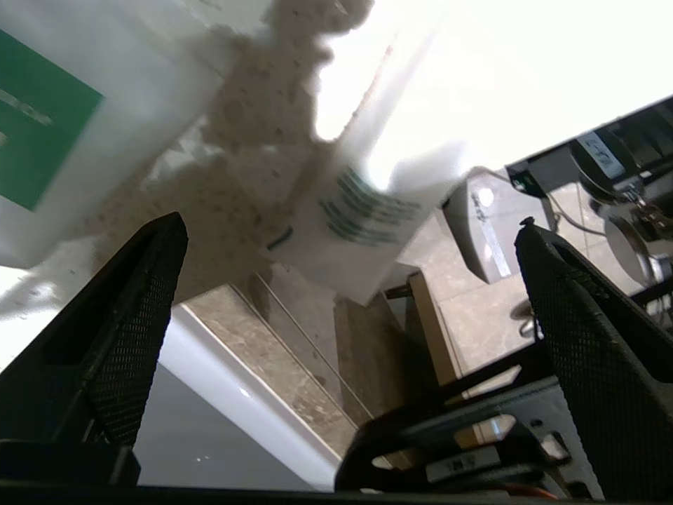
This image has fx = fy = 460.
1. between the surface at (526,188) and the pouch at (7,126) which is further from camera
The surface at (526,188), I'd say.
2. I need to know which is nearer the camera, the surface at (222,69) or the surface at (470,437).
That's the surface at (222,69).
3. Find the distance between the surface at (205,172) and the camera. No need to be exact.
About 12 cm.
4. In terms of distance from the camera, does the surface at (476,404) exceed the surface at (566,271)?
yes
